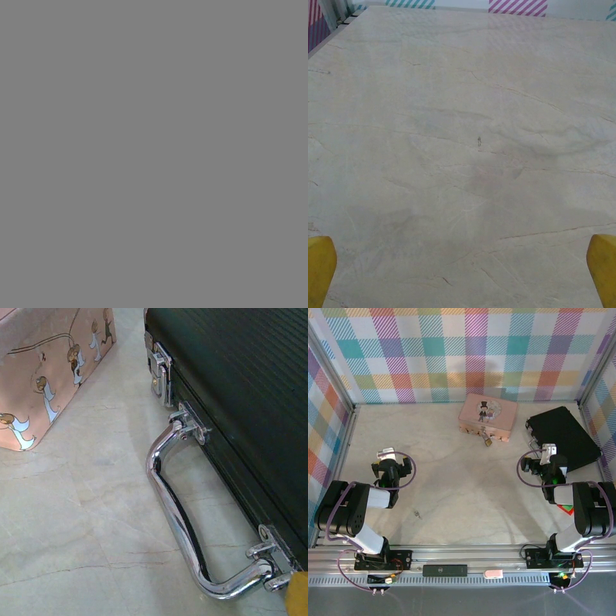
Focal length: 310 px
please estimate depth for the pink rectangular metal tin at 2,360
Use a full sentence. The camera is separated from the pink rectangular metal tin at 2,360 by 0.180m.
Before grasping, in my camera's picture, do I need to go up or down to point straight at the flat black case at 288,406? Use a full sentence. Seen from the hand camera, aiming at the flat black case at 288,406 calls for a shift up.
Tell me the up/down offset of the pink rectangular metal tin at 2,360 relative to the end effector's line of sight in the wrist image. Use a full sentence. Looking through the wrist camera, the vertical separation between the gripper's forward line and the pink rectangular metal tin at 2,360 is 0.055m up.
If the end effector travels 0.03m straight along where it's pointed, does it stop short of the flat black case at 288,406? yes
To grab the pink rectangular metal tin at 2,360, do I steer left or right? Use a full sentence. To reach the pink rectangular metal tin at 2,360, the hand has to go left.
Which direction and how far sideways to align the fingertips with the flat black case at 288,406? Use a full sentence. For the fingers to line up with the flat black case at 288,406, the hand should shift 0.066m to the right.
